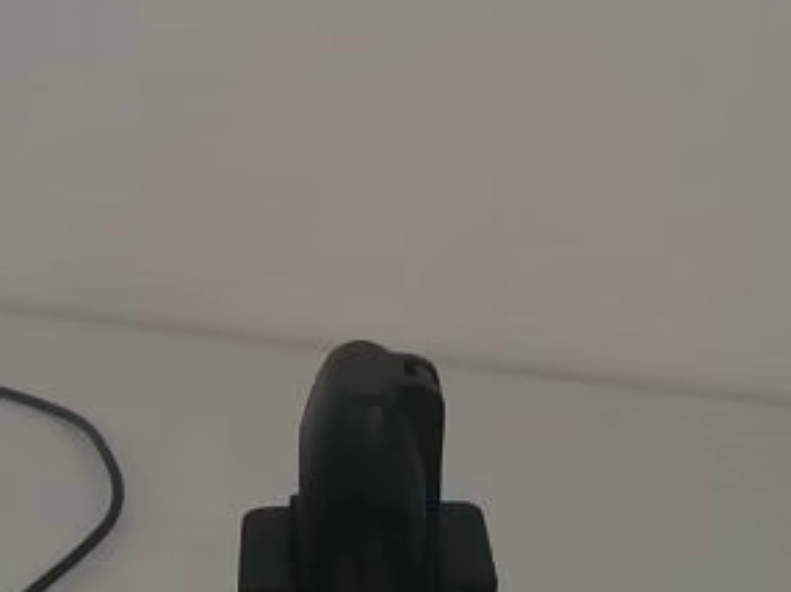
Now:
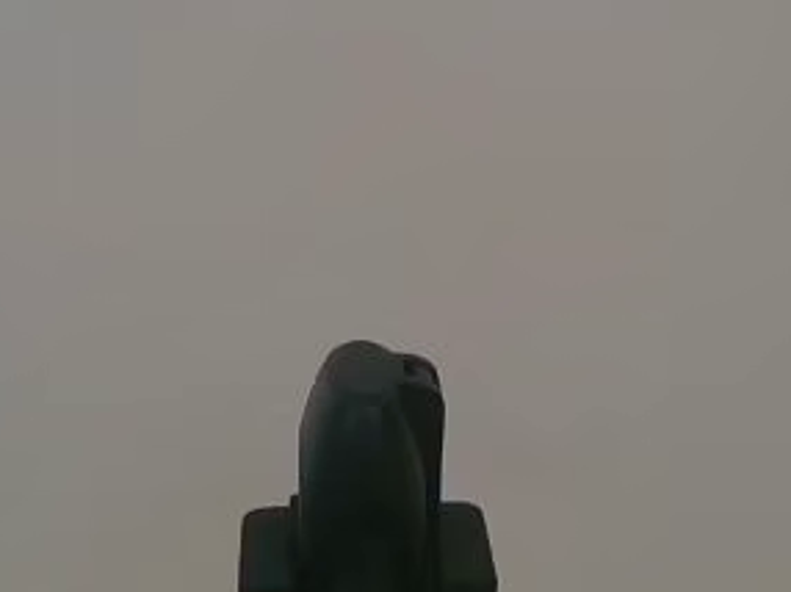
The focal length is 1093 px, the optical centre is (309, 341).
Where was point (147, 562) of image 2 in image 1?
[70, 157]
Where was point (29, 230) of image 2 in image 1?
out of view
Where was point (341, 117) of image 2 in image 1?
out of view
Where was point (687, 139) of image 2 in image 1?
out of view
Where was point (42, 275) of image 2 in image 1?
out of view
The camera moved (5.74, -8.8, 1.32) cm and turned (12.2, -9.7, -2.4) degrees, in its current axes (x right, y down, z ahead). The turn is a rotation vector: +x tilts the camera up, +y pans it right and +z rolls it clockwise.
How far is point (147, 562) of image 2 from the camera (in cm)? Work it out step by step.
In image 1: (70, 157)
Lens distortion: small
Corrected for the turn = (70, 157) rotated by (-12.2, 9.7, 2.4) degrees = (264, 388)
Shift in y = 388 - 562 = -174 px
Pixels from centre = 388 - 341 = 47 px
Depth = (focal length * move down - pixels from centre * move ahead) / shift = (1093 * (-8.8) - 47 * 1.32) / (-174) = (-9618.4 - 62.04) / (-174) = -9680.44 / (-174) = 55.6 cm
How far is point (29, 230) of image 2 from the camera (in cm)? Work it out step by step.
In image 1: out of view, so can't triangulate
Depth by eye ≈ 53.0 cm
